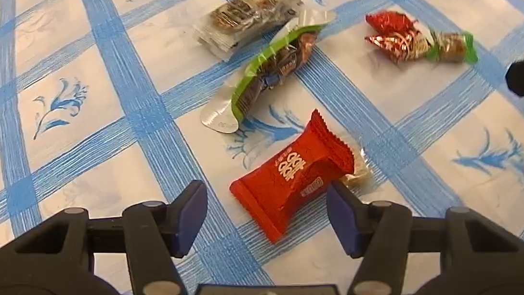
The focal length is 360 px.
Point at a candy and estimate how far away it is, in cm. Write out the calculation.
Position in the image: (296, 174)
Edge pixels: (250, 215), (338, 138)
Apparent size = √((338 - 250)² + (215 - 138)²) = 117 px
True size ≈ 6.3 cm
Depth = focal length · true size / apparent size = 360 · 6.3 / 117 = 19.4 cm
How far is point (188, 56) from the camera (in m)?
0.272
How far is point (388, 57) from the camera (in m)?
0.258
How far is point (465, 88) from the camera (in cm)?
23.8
